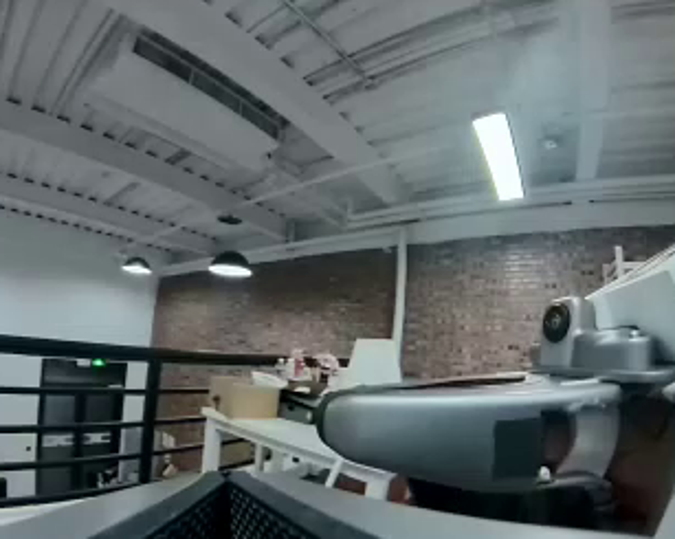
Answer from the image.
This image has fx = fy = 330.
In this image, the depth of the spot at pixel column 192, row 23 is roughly 1.6 m.
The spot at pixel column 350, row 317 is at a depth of 4.5 m.
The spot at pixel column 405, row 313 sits 4.1 m from the camera.
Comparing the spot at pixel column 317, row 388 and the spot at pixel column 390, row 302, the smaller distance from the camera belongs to the spot at pixel column 317, row 388.
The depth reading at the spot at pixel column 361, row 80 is 2.5 m.
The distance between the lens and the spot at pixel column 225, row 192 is 4.1 m.
